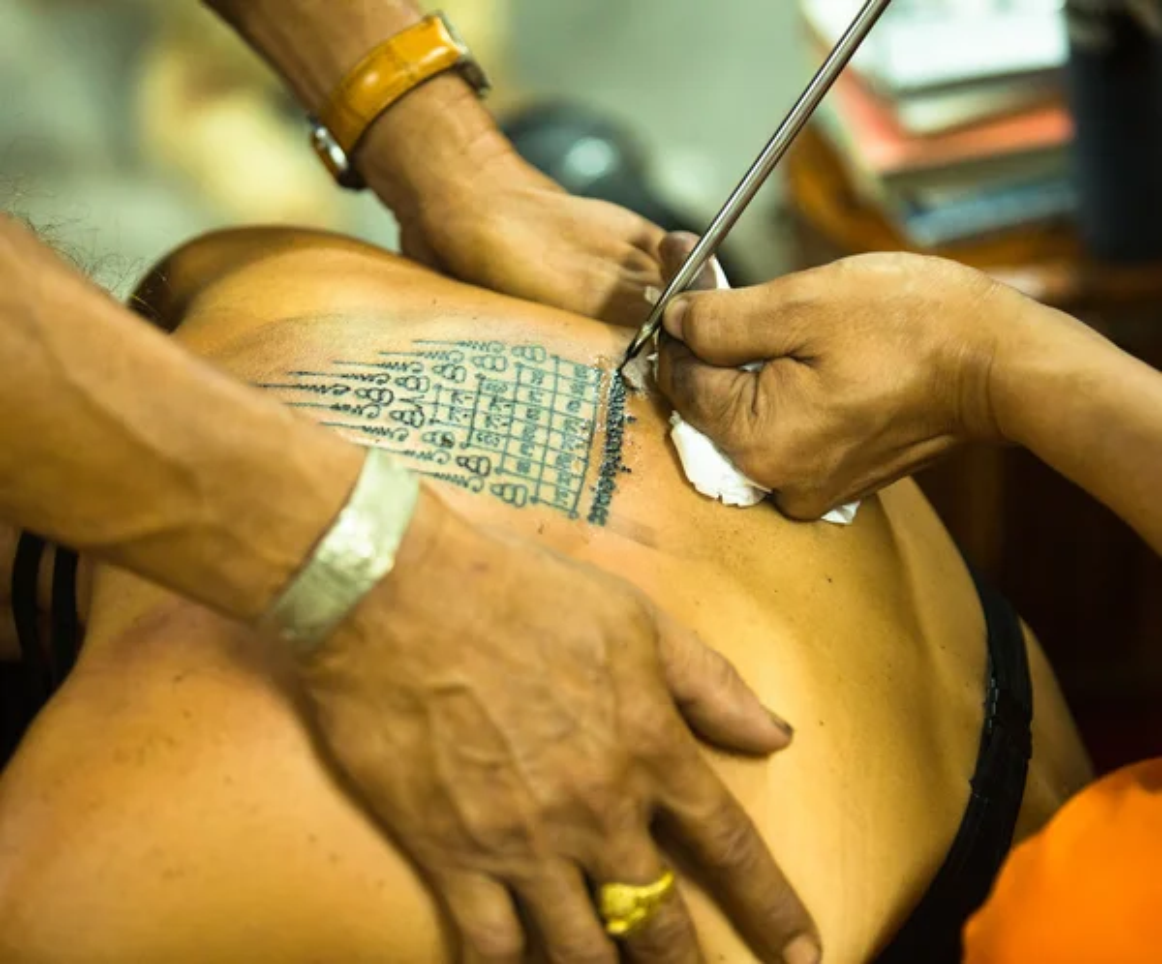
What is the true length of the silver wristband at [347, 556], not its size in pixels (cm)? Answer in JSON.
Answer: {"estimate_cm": 6.0}
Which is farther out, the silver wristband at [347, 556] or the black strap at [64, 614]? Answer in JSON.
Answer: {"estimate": "black strap"}
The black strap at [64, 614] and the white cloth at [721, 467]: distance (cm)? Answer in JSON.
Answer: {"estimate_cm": 22.6}
